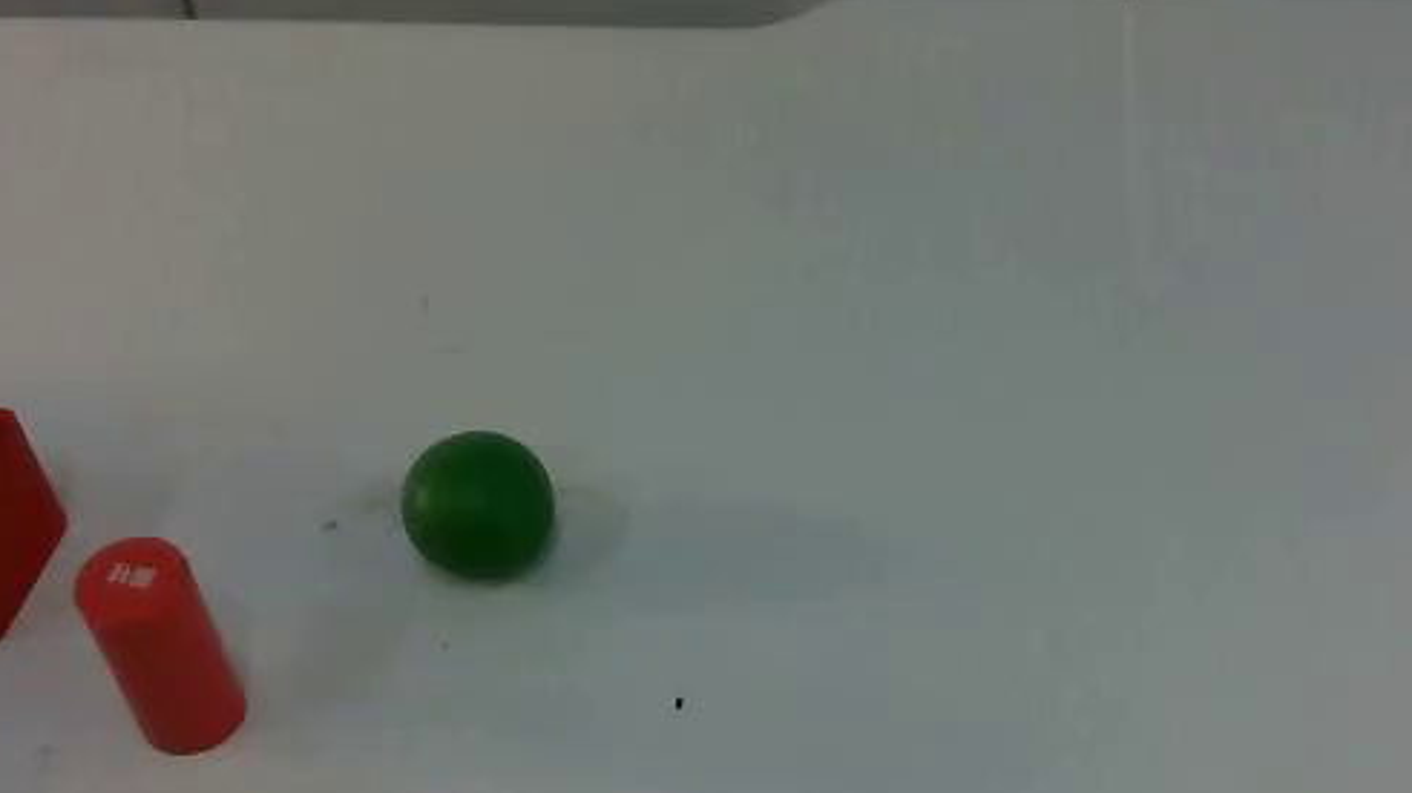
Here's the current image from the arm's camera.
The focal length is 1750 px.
Input: How much distance separates the camera from the red cylinder at column 142, row 604 (cm)?
Output: about 44.3 centimeters
Input: How wide does the hand have to open to take the green ball at column 473, row 495 (cm)?
Output: about 4.3 centimeters
